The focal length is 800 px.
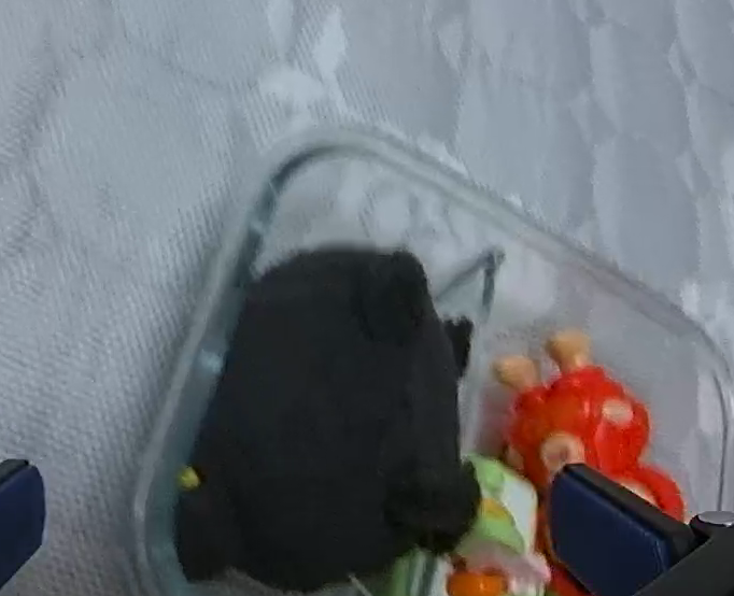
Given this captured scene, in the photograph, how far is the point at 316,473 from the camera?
0.573ft

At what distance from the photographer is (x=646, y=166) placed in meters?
0.366

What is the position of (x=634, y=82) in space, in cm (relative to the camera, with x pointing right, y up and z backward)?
(13.7, 10.8, -38.4)

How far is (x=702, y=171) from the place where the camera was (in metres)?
0.390

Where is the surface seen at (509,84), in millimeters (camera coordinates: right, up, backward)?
(62, 90, -333)

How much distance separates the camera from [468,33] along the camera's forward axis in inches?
13.04

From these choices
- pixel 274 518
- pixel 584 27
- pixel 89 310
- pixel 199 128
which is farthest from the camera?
pixel 584 27

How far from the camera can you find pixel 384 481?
0.175m

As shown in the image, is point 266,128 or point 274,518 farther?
point 266,128

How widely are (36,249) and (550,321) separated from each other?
188 millimetres

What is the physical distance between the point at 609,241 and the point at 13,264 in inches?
9.41

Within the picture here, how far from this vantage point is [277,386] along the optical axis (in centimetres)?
18.1

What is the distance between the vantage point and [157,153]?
0.240m

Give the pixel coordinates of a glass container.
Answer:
(718,360)

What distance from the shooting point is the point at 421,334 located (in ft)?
0.632

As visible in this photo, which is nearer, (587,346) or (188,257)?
(188,257)

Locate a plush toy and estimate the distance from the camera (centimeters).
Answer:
(336, 414), 17.8 centimeters

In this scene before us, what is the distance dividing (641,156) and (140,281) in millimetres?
250

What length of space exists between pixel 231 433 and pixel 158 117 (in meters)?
0.114
